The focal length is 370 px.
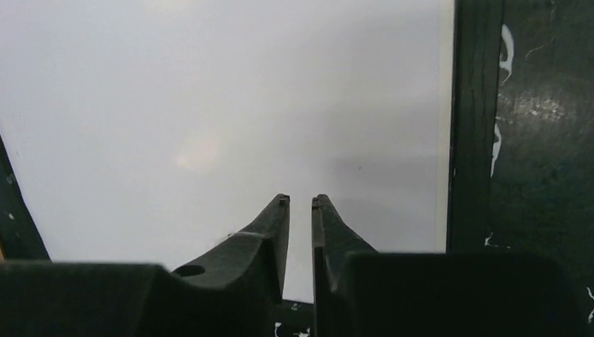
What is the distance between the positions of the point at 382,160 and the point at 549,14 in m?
0.096

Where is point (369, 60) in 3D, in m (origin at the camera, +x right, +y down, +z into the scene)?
(0.035, -0.051, 0.173)

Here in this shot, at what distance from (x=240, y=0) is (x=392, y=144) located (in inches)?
4.12

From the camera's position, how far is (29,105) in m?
0.264

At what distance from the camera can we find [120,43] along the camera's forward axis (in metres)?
0.219

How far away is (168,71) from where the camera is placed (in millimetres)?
215

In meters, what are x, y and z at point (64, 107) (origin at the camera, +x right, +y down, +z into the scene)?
(-0.155, -0.041, 0.254)

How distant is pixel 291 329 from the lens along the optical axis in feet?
0.835

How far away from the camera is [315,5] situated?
172 millimetres

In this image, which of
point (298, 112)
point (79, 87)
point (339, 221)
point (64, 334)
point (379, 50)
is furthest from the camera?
point (79, 87)

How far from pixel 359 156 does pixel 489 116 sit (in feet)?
0.215

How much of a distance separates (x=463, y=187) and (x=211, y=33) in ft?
0.502

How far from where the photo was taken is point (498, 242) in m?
0.188

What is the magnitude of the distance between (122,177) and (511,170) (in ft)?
0.788

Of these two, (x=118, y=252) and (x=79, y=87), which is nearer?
(x=79, y=87)

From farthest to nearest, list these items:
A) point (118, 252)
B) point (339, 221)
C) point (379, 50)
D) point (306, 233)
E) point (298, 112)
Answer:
point (118, 252) > point (306, 233) > point (298, 112) > point (379, 50) > point (339, 221)

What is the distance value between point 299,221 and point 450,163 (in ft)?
0.295

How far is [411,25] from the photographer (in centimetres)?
16.0

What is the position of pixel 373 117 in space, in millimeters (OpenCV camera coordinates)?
(39, -26, 184)

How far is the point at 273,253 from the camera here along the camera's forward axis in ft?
0.371

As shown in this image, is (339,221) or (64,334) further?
(339,221)

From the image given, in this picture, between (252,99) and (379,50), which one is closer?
(379,50)

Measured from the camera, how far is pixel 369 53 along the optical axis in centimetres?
17.2
